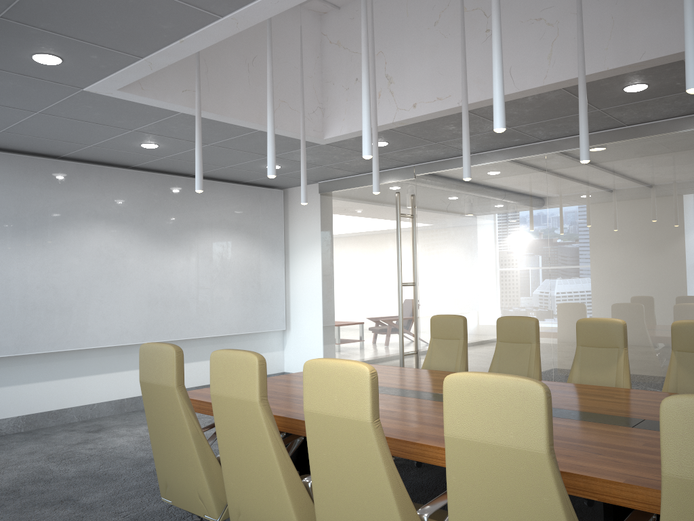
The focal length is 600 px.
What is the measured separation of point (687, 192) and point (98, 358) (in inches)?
300

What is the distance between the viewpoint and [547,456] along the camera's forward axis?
7.02 ft

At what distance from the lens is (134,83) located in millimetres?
5377

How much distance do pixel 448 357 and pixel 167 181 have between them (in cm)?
507

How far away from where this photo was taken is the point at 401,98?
6417 millimetres

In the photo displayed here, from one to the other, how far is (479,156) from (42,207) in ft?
18.8

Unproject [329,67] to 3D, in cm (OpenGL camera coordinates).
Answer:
(-21, 229, -713)

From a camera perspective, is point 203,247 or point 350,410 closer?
point 350,410

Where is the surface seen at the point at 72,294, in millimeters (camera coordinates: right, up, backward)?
(-3584, -439, -7858)

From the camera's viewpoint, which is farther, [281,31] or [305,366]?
[281,31]

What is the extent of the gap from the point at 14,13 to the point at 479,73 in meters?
3.93

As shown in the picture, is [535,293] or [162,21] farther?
[535,293]

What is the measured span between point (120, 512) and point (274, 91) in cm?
440

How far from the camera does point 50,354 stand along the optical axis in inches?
308

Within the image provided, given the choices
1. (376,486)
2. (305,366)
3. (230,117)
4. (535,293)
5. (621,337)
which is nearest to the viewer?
(376,486)

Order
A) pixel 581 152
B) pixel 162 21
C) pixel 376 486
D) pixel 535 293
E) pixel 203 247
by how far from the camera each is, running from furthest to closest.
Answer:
pixel 203 247 > pixel 535 293 > pixel 581 152 > pixel 162 21 > pixel 376 486

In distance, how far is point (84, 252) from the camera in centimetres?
800

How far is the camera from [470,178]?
5119 mm

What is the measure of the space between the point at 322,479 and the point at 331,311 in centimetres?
704

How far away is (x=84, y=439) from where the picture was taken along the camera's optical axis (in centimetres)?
704

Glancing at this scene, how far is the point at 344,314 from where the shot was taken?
9.84 metres

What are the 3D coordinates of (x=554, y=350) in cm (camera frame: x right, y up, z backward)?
(258, -112, -749)

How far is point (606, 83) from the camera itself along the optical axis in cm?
537
